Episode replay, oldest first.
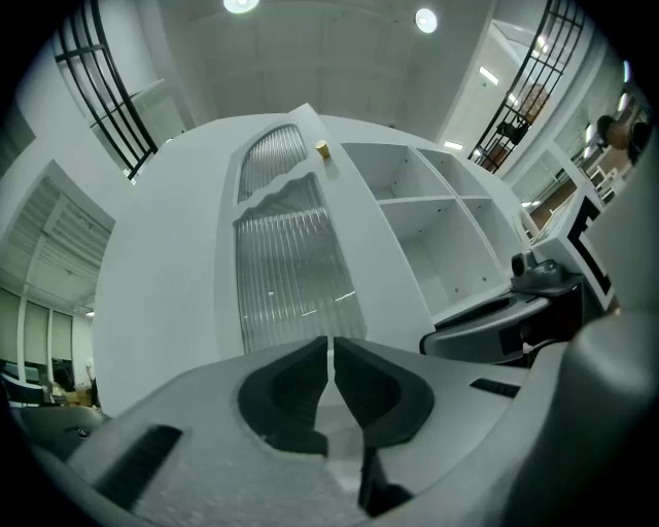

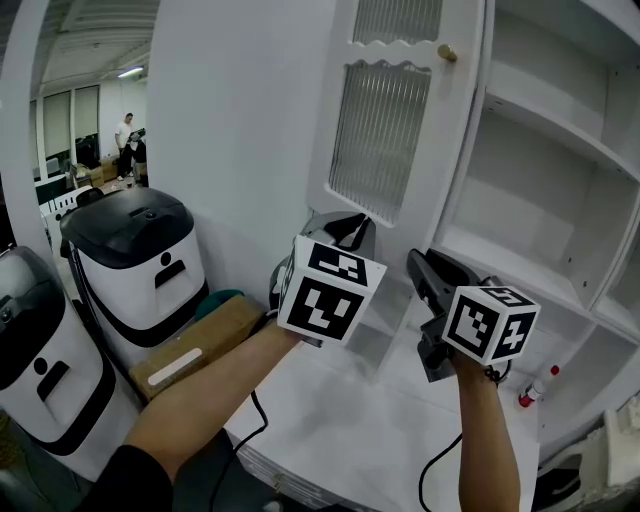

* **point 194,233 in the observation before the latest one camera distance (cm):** 57.0
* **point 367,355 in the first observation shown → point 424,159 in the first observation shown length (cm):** 70.2
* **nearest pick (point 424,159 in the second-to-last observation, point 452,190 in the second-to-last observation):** point 452,190 in the second-to-last observation
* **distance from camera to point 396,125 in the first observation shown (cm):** 370.2
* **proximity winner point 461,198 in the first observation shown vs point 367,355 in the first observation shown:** point 367,355 in the first observation shown
